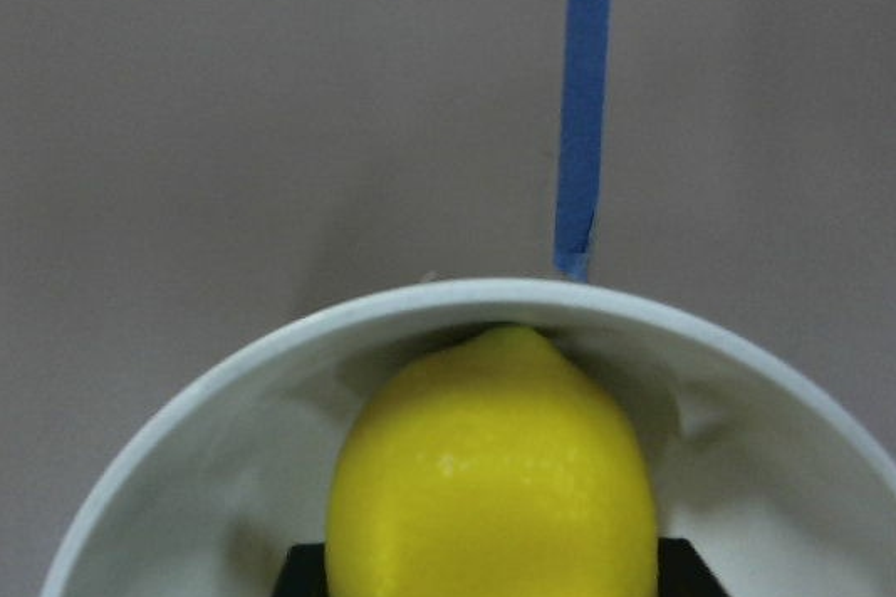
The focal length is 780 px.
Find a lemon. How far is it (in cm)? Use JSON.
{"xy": [490, 535], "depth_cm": 13.7}
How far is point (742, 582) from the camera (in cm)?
18.5
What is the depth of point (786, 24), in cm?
17.9
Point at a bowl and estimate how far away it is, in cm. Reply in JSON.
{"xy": [812, 527], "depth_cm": 17.8}
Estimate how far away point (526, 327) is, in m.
0.171
